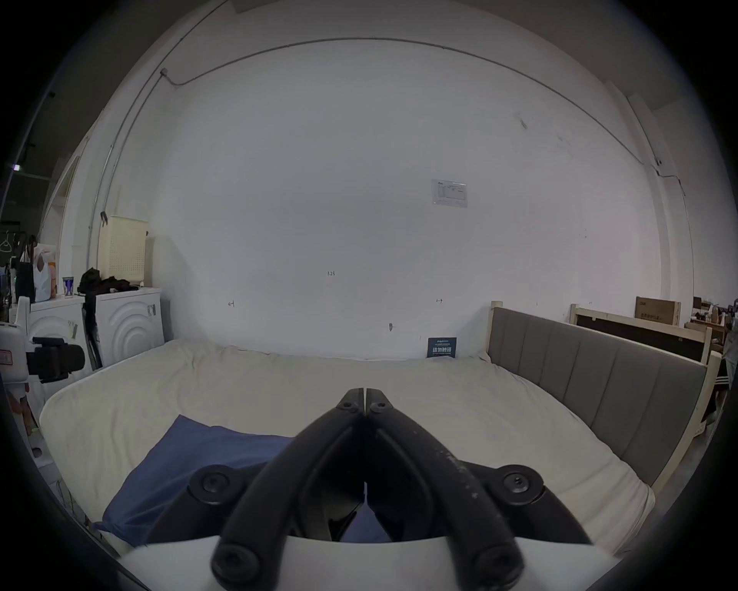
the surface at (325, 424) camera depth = 75 millimetres
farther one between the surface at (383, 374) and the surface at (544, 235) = the surface at (544, 235)
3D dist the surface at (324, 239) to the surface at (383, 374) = 772 millimetres
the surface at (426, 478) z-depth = 46 millimetres
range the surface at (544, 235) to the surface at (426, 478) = 1731 millimetres
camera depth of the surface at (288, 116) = 1092 millimetres
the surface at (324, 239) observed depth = 1173 millimetres
